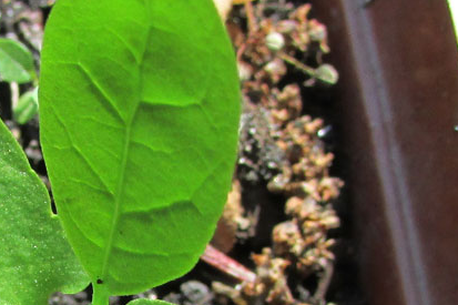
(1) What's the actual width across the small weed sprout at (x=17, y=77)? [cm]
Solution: 0.4 centimeters
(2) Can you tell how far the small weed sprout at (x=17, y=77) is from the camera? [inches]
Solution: 5.6 inches
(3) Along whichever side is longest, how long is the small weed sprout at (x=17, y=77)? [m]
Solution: 0.010 meters
